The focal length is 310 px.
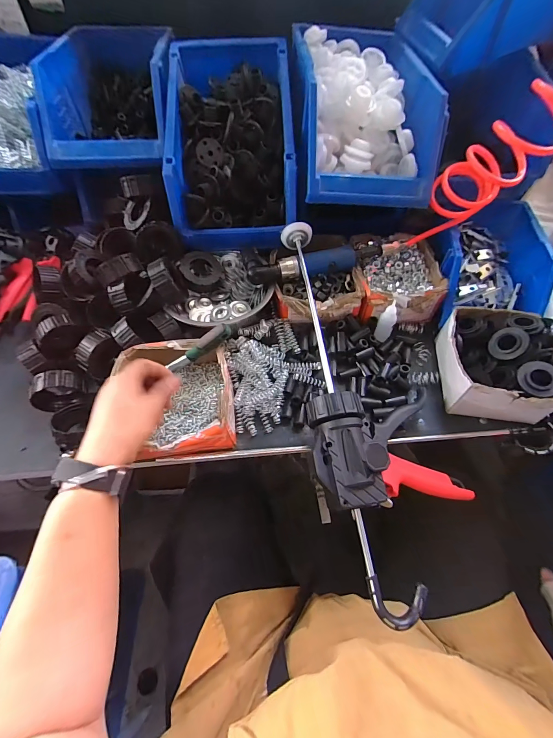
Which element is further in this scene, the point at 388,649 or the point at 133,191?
the point at 133,191

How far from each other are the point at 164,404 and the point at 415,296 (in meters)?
0.396

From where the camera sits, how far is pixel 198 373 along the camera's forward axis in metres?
0.469

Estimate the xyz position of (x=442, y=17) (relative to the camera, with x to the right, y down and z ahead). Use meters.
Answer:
(0.263, -0.555, 0.492)

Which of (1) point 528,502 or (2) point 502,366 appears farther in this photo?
(1) point 528,502

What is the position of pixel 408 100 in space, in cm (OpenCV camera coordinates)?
(21.5, -43.8, 50.9)

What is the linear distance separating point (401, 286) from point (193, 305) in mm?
353

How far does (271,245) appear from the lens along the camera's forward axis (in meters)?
0.535

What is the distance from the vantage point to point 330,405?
14.00 inches

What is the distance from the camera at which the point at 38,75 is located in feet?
1.618

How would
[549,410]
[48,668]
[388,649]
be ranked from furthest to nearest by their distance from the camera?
[549,410] → [388,649] → [48,668]

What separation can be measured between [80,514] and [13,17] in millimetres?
962

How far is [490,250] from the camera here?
56.5 cm

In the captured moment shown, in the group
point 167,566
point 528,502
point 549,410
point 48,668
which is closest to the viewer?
point 48,668

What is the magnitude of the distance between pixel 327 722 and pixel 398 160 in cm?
67.7

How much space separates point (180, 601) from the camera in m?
0.437

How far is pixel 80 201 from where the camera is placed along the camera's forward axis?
59.4 cm

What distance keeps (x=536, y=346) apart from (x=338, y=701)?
0.424 metres

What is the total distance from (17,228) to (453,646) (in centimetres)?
100.1

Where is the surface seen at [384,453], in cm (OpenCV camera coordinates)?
(12.0, 9.4, 34.7)

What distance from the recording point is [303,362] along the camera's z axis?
0.483 meters

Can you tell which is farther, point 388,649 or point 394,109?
point 394,109

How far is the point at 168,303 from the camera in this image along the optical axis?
1.564ft
